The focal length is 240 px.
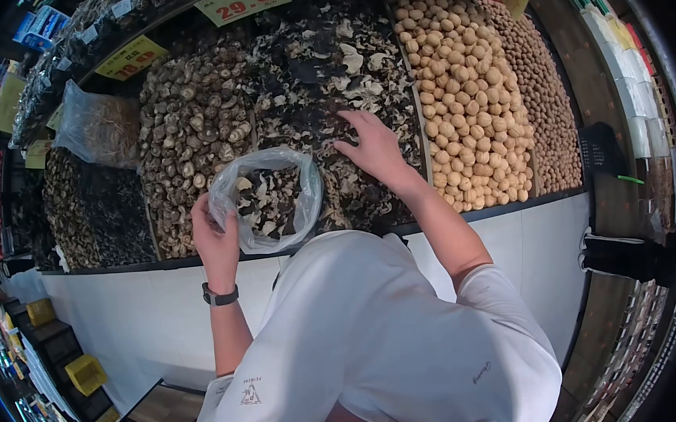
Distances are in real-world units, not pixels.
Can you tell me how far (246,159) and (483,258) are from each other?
0.46 meters

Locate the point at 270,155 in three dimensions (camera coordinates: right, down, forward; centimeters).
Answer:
(-11.8, -9.8, 40.8)

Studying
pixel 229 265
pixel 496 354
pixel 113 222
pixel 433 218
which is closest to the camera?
pixel 496 354

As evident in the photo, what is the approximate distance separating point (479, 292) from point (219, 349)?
437mm

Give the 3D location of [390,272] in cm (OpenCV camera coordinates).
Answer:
(7.9, 9.0, 34.7)

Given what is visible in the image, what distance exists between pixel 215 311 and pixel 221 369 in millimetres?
120

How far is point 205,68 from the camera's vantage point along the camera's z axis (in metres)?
0.48

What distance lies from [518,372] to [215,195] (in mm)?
488

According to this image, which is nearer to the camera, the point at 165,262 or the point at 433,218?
the point at 433,218

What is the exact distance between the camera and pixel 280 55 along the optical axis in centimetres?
49.3

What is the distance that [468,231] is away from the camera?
14.99 inches

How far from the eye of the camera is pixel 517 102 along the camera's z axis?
46.4 centimetres

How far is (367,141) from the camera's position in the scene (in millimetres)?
405

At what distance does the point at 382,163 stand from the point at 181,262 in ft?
2.19

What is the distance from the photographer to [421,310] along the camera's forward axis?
245 millimetres

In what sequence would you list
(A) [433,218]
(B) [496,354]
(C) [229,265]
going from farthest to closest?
(A) [433,218] → (C) [229,265] → (B) [496,354]

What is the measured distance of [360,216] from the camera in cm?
61.3

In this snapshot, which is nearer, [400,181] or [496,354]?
[496,354]

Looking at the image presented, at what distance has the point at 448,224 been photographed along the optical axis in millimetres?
388

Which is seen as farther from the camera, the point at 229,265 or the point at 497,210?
the point at 497,210

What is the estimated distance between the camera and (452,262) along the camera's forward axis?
393mm

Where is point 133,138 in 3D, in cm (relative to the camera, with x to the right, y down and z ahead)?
(-57.4, -21.2, 48.6)

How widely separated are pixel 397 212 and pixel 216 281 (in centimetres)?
45.7
